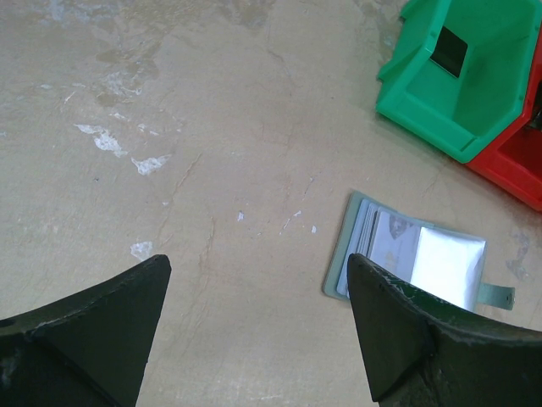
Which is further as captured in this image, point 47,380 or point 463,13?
point 463,13

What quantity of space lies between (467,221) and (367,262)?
12.05 inches

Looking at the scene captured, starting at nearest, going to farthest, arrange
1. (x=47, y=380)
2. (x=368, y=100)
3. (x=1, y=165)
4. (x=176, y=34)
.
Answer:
1. (x=47, y=380)
2. (x=1, y=165)
3. (x=176, y=34)
4. (x=368, y=100)

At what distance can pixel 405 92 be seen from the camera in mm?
309

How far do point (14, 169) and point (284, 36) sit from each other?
0.263 metres

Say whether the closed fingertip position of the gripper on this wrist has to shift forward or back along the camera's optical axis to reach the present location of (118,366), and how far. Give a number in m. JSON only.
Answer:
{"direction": "back", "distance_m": 0.050}

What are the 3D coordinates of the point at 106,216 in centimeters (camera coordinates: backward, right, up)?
(-25.5, -13.2, -0.8)

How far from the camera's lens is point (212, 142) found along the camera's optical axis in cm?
29.0

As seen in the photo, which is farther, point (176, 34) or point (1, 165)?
point (176, 34)

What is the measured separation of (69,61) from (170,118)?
88 millimetres

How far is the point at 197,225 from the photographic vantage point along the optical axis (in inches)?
10.92

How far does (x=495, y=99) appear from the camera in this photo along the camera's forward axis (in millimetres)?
338

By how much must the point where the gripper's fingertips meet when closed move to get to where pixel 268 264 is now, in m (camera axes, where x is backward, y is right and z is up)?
(-0.145, 0.002, -0.026)

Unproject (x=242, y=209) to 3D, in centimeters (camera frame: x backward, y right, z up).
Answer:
(-29.2, -2.9, -0.3)

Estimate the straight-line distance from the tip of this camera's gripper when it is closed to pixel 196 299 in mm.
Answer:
143

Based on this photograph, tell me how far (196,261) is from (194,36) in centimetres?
20.2

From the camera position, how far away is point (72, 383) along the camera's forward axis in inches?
2.97

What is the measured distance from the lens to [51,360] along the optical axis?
68 millimetres

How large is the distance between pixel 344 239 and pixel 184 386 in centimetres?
18.6

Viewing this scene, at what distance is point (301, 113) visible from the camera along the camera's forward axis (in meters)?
0.323

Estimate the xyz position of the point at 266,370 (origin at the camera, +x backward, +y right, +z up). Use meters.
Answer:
(-0.280, -0.008, -0.140)

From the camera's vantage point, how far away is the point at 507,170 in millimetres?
346

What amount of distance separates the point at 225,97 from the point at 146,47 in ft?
0.256

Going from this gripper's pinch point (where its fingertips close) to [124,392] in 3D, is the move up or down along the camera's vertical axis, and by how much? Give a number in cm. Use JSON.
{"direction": "down", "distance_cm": 3.3}

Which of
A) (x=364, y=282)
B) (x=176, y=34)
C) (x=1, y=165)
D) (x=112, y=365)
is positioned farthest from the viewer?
(x=176, y=34)

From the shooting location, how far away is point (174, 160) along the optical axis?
27.8 centimetres

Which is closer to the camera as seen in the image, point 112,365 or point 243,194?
point 112,365
